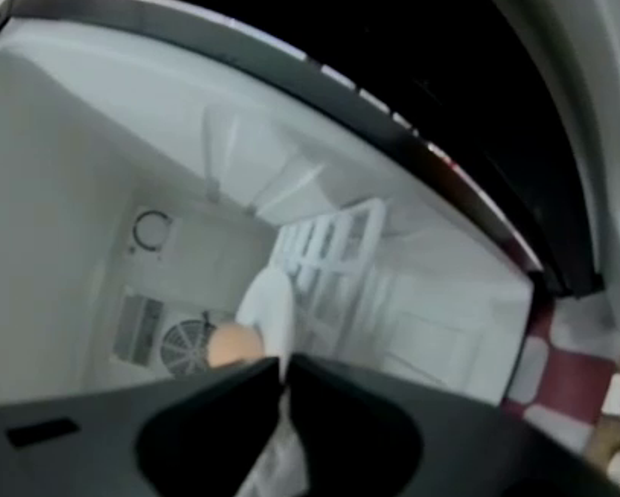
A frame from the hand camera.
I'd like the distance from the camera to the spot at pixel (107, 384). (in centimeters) Approximately 19.8cm
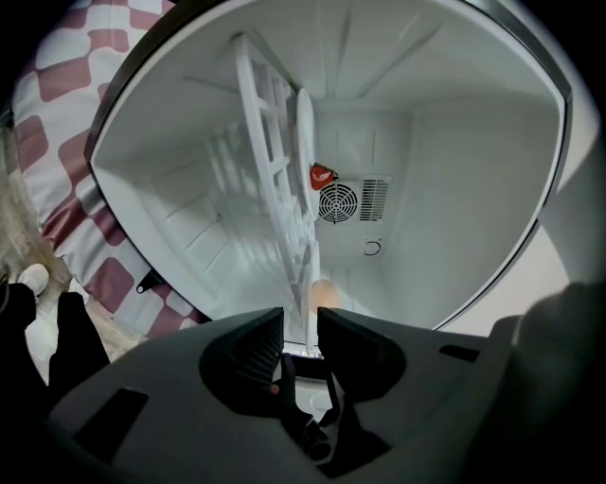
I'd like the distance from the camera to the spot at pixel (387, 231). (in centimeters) Approximately 29.0cm
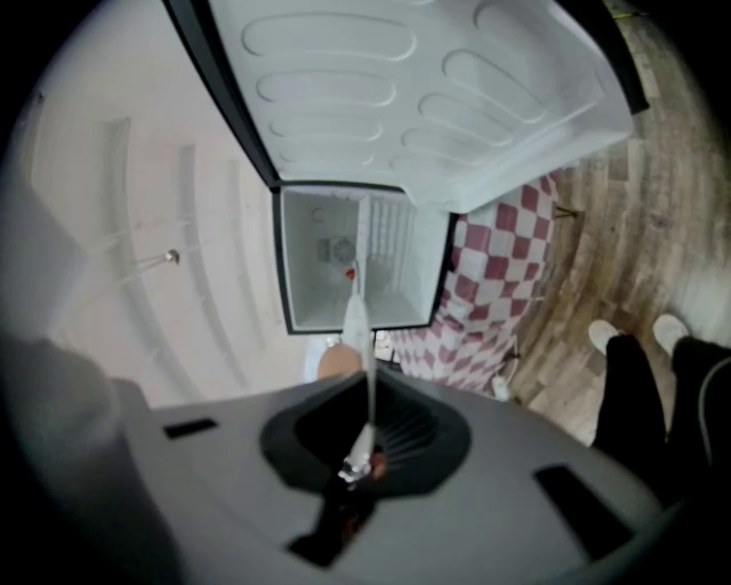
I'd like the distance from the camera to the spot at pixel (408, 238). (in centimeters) Approximately 62.6cm
